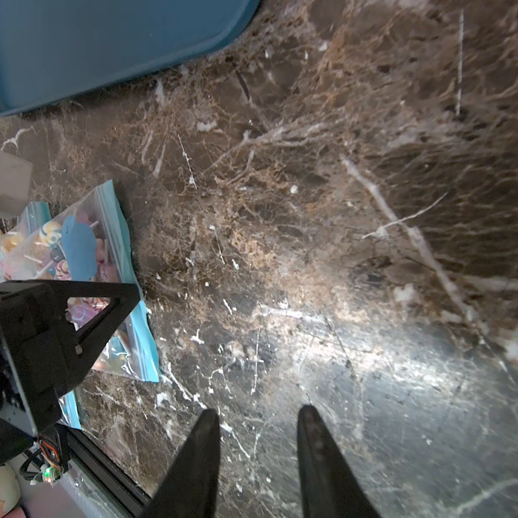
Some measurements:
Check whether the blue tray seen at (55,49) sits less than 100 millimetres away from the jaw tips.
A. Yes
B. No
B. No
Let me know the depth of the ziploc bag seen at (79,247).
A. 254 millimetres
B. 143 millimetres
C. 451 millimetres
A. 254 millimetres
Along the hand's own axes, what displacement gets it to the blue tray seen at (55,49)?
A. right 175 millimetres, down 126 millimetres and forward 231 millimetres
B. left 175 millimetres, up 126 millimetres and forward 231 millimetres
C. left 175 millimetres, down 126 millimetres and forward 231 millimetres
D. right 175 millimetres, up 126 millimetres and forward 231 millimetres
B. left 175 millimetres, up 126 millimetres and forward 231 millimetres
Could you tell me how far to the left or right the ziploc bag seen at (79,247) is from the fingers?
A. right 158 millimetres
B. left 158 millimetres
B. left 158 millimetres
